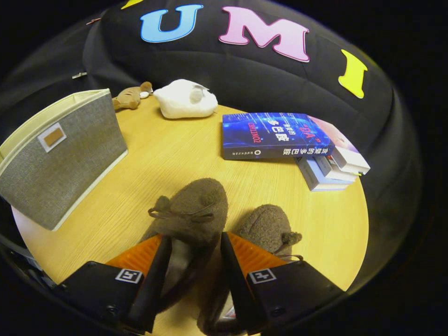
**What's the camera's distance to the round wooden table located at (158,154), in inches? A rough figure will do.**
Estimated at 12 inches.

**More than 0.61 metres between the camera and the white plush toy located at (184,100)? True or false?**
false

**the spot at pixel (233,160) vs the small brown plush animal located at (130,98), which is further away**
The small brown plush animal located at (130,98) is the more distant one.

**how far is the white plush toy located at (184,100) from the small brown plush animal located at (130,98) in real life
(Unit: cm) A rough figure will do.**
Approximately 27 centimetres.

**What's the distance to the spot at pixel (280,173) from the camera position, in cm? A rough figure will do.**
Roughly 33 centimetres.

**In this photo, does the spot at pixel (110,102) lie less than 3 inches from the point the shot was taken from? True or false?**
false

